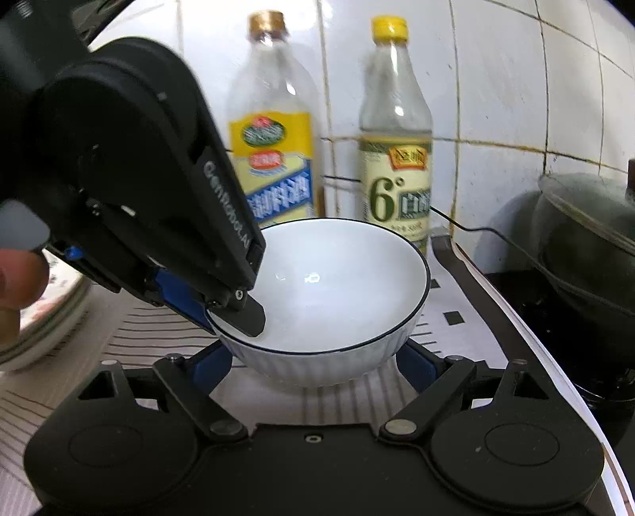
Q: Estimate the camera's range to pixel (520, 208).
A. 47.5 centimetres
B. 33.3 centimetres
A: B
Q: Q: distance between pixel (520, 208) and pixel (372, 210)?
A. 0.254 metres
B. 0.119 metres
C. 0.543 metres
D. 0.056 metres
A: A
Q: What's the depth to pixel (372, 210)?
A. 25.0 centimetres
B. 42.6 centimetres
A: A
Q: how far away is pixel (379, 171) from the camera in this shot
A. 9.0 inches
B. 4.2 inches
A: A
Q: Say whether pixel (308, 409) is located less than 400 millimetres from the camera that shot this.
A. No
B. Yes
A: B
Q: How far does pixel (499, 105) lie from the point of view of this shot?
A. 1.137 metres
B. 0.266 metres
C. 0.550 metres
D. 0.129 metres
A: B
